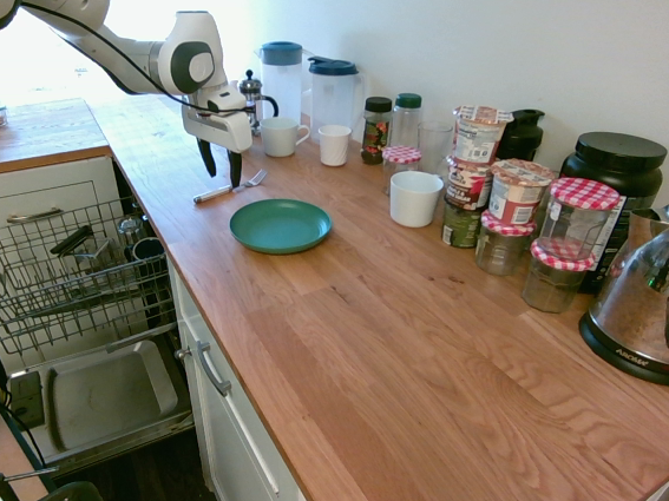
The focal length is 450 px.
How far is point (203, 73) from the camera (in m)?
0.807
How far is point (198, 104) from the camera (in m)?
0.888
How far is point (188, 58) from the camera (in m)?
0.767
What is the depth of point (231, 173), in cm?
97.9
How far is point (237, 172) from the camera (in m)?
0.981
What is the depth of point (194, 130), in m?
0.996
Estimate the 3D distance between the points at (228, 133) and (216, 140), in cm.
5.5
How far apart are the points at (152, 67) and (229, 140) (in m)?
0.198
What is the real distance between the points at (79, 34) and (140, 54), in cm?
16.5
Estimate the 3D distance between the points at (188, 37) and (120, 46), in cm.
11.9
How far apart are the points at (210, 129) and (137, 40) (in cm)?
21.1
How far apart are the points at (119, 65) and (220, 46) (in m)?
0.187
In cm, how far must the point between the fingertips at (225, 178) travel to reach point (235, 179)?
5.4
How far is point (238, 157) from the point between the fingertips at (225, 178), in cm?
8.9
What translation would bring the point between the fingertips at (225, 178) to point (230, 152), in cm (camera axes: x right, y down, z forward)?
2.3, -3.9, -9.1
